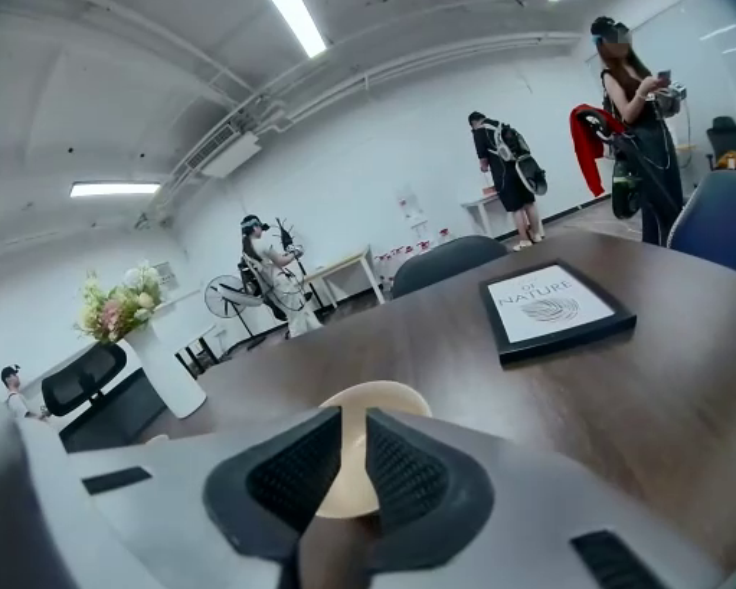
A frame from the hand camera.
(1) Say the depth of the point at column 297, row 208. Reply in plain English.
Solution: It's roughly 304 centimeters from the lens.
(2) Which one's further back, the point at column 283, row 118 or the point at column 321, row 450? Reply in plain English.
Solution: I think the point at column 283, row 118.
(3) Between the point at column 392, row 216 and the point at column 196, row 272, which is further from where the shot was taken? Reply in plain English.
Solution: The point at column 196, row 272 is farther.
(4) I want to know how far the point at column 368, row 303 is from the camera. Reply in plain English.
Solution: About 300 centimeters from the camera.
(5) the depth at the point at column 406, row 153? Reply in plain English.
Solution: Close to 265 centimeters.
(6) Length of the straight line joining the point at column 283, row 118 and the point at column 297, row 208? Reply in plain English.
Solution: Somewhere around 126 centimeters.
